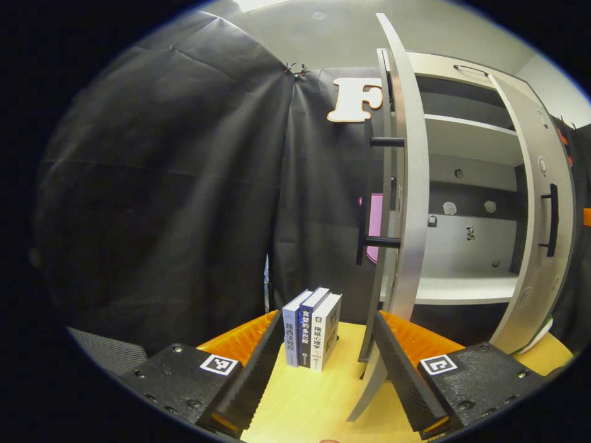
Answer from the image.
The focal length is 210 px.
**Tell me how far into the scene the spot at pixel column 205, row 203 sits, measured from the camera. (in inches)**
It's roughly 19.4 inches from the lens.

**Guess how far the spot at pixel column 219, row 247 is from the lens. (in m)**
Its depth is about 0.545 metres.

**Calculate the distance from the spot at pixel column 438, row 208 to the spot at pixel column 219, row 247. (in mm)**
That's roughly 668 millimetres.

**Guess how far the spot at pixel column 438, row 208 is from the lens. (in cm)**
Roughly 50.5 centimetres.

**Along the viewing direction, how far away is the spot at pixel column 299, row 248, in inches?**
Its depth is about 31.2 inches.

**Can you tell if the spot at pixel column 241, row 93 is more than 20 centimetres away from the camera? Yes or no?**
yes

